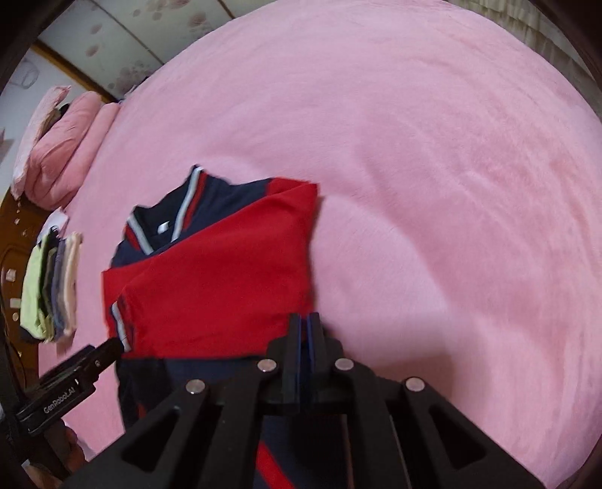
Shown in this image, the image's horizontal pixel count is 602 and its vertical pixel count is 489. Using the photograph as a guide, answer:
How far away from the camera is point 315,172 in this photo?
0.600 feet

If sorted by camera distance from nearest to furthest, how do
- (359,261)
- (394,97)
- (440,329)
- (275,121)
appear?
(440,329), (359,261), (394,97), (275,121)

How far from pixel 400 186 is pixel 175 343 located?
0.214 metres

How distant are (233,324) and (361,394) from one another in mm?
108

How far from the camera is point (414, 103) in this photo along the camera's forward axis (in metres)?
0.168

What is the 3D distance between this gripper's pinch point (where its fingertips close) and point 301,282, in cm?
2.8

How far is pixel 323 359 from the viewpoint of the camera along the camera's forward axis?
0.081 meters

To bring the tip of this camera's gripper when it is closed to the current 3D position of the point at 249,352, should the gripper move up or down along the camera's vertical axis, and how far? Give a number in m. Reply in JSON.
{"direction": "down", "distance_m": 0.025}

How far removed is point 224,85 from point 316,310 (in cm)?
39.9

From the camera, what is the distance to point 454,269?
126 mm

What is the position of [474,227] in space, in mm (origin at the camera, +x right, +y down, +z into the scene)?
(118, -21, 126)

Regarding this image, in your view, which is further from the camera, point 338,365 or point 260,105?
point 260,105

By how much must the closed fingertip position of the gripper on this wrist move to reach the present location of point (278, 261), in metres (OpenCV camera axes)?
(-0.017, -0.034, 0.021)

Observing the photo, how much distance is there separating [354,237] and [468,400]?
5.47 inches

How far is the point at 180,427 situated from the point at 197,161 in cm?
28.4

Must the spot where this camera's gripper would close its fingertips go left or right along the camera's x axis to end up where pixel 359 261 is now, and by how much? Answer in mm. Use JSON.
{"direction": "right", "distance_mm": 36}

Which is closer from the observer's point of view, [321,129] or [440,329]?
[440,329]

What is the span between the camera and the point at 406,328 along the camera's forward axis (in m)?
0.127

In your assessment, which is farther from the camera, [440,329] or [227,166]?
[227,166]

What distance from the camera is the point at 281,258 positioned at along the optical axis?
15.1 cm

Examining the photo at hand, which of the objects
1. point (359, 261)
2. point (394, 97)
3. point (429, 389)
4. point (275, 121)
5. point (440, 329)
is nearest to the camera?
point (429, 389)

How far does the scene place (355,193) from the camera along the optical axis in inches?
6.49

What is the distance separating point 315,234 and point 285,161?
0.271ft

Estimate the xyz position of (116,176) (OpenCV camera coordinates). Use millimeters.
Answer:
(-444, -193, 390)

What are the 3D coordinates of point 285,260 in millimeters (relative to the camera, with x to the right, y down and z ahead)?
(-11, 2, 150)

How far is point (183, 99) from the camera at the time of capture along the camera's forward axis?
361mm

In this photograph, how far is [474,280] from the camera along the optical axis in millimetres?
118
